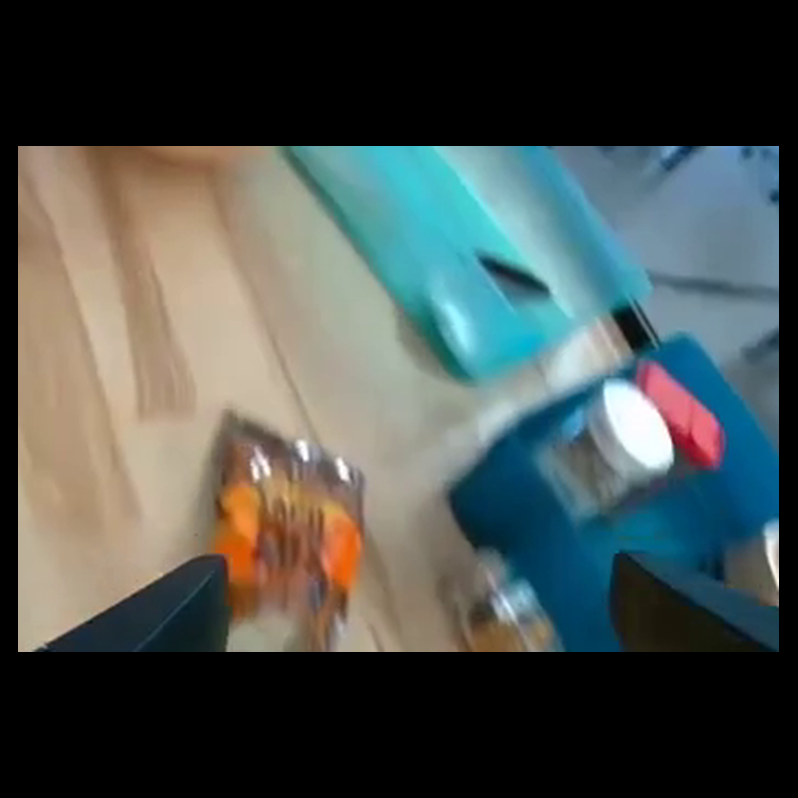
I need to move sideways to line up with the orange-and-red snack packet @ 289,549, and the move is 4.6 cm left.
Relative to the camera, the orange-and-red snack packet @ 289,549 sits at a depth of 30.4 cm.
